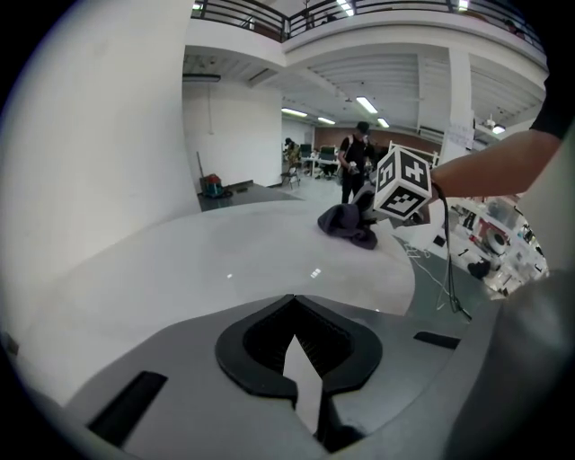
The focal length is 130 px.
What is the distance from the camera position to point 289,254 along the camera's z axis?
237 millimetres

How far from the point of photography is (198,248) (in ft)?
0.776

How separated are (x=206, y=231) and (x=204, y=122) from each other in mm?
3223

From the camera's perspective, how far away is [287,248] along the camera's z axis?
0.821 feet

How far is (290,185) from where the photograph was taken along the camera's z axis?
3876 millimetres

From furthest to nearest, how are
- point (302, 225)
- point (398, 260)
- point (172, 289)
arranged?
1. point (302, 225)
2. point (398, 260)
3. point (172, 289)

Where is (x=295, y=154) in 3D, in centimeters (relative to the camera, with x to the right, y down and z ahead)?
(12.7, -225.0, 376.7)

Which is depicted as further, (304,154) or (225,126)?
(304,154)

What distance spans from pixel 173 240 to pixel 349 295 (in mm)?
361

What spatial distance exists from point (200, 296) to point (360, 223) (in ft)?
1.050

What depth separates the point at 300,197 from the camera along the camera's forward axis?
10.643 ft

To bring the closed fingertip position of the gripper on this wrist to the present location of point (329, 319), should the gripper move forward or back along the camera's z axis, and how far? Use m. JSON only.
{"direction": "back", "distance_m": 0.040}

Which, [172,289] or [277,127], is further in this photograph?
[277,127]

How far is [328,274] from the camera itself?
203mm

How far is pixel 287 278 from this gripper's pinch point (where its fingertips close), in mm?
89

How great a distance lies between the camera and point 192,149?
2.194 m

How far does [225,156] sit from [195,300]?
336.8 centimetres

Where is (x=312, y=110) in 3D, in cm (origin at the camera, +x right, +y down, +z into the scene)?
(75.0, -420.6, 385.9)

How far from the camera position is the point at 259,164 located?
3283 millimetres

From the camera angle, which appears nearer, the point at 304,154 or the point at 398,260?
the point at 398,260

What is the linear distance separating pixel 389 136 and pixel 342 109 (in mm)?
2142

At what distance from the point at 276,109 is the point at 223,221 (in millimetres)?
3964

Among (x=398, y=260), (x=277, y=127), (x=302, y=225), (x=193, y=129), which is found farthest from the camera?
(x=277, y=127)

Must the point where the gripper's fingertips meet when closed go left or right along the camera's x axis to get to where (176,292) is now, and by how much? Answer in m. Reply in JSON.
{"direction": "left", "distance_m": 0.178}

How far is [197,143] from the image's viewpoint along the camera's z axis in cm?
219.1

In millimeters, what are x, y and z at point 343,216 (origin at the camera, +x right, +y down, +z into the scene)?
(109, -27, 268)

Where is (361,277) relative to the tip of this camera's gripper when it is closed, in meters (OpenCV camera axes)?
(0.105, 0.024, 0.087)
